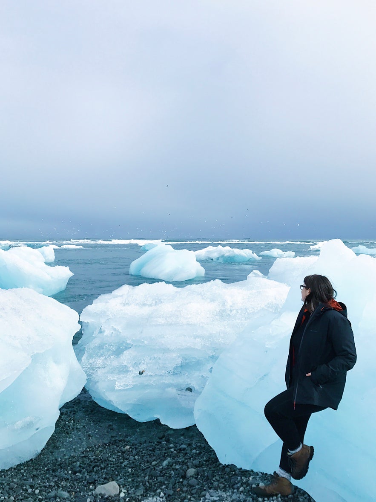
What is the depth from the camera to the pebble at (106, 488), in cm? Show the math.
Opposite edges: (94, 491), (119, 488)
Actual size parallel to the image plane: about 22.1 cm
Size in the image = sqrt((119 - 94)^2 + (491 - 488)^2) = 25 px
Focal length: about 350 px
Depth = focal length * actual size / size in the image = 350 * 22.1 / 25 = 309.4 cm
